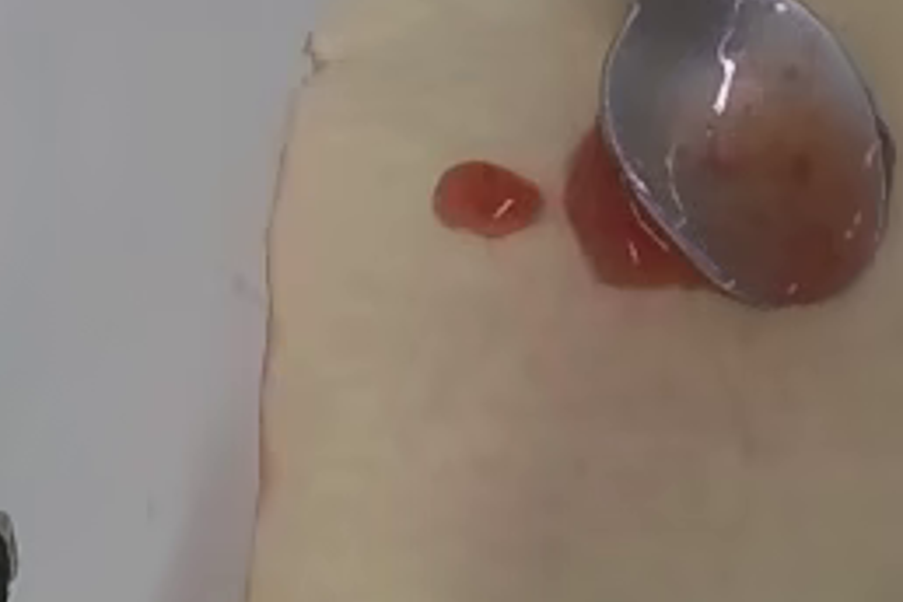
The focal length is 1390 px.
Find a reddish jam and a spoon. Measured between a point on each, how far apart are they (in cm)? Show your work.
Reddish jam: at (484, 197), depth ≈ 16.6 cm
Spoon: at (747, 141), depth ≈ 15.0 cm
Offset across the image ≈ 2.8 cm
Depth offset = 16.6 - 15.0 = 1.6 cm
Total distance = sqrt(offset across the image^2 + depth offset^2) = sqrt(2.8^2 + 1.6^2) = 3.2 cm
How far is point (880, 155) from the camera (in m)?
0.150
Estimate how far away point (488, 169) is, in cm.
16.7
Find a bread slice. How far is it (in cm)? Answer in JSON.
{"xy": [600, 547], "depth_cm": 14.1}
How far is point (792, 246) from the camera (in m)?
0.148
